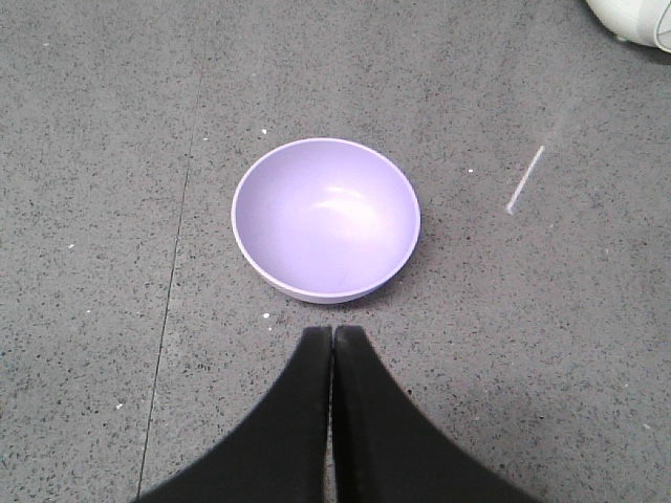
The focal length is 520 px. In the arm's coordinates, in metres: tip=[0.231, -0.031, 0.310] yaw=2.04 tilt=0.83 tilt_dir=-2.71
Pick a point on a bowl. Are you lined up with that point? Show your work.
Bowl: pixel (325, 212)
Spot straight below the gripper: (309, 450)
Offset right in the image ≈ 0.007 m
Offset up in the image ≈ 0.175 m
Image right, in the arm's axes = (cos(yaw), sin(yaw)) = (cos(2.04), sin(2.04)) = (-0.452, 0.892)
Image up, in the arm's axes = (-sin(yaw), cos(yaw)) = (-0.892, -0.452)
Move = offset right × image right + offset up × image up = 0.007 × (-0.452, 0.892) + 0.175 × (-0.892, -0.452) = (-0.159, -0.073) m
Target = tip + move = (0.231, -0.031) + (-0.159, -0.073) = (0.072, -0.104) m
Distance to move = √((-0.159)² + (-0.073)²) = 0.175 m
Lined up (within 0.02 m)? 0.175 ≥ 0.02, so no
